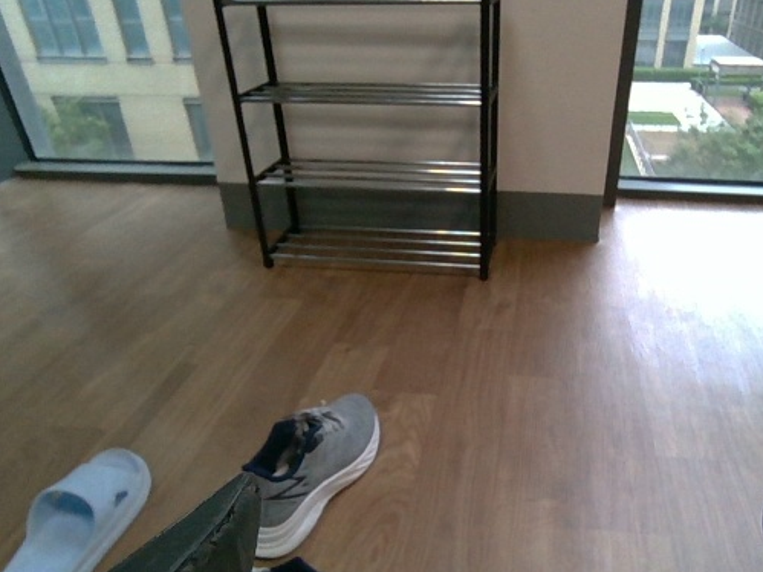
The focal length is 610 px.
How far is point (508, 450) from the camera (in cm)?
84.4
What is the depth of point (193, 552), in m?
0.077
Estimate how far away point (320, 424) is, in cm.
76.4
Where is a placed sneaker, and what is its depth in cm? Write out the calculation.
Position in the image: (318, 450)
Edges: (267, 437), (332, 495)
Apparent span = sqrt((332 - 267)^2 + (495 - 437)^2) = 87 px
Physical span ≈ 10.4 cm
Distance from the camera = focal length * physical span / apparent span = 610 * 10.4 / 87 = 72.9 cm
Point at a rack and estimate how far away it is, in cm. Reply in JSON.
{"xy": [441, 248], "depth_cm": 140.6}
